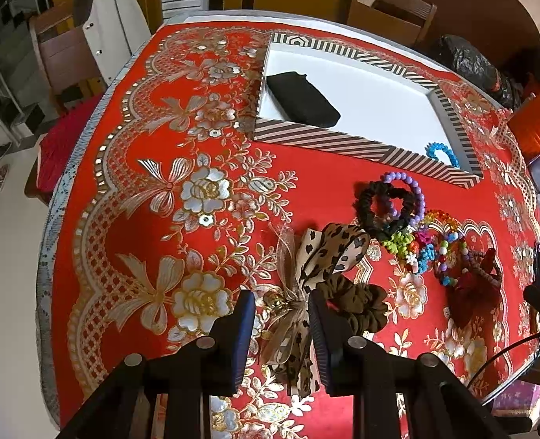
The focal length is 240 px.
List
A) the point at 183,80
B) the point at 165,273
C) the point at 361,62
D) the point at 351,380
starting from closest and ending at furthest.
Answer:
the point at 351,380, the point at 165,273, the point at 183,80, the point at 361,62

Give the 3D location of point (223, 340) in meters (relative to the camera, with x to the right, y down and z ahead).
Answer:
(-0.017, 0.043, 0.079)

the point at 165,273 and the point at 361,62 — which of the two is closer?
the point at 165,273

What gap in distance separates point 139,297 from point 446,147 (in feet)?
1.456

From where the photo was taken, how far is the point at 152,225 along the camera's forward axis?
204mm

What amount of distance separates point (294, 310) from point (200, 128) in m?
0.213

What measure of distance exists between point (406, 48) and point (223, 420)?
85.0cm

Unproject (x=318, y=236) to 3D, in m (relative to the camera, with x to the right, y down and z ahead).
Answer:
(0.037, 0.013, 0.183)

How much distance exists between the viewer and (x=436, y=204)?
257 millimetres

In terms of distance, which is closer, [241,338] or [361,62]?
[241,338]

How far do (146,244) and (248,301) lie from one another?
138mm

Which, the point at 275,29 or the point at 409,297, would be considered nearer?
the point at 409,297

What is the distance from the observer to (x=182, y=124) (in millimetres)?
254

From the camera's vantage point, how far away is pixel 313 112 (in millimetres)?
245

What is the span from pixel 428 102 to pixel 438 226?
28.1 cm

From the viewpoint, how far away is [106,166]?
0.728 ft

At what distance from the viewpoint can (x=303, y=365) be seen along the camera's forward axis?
15.1 centimetres

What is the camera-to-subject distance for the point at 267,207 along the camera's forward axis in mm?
225

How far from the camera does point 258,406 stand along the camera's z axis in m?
0.154

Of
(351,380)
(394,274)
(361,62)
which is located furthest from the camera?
(361,62)

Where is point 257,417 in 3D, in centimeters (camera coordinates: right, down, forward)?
(-1.3, 16.2, 15.0)

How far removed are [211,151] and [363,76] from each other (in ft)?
0.977

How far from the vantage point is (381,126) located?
11.52 inches
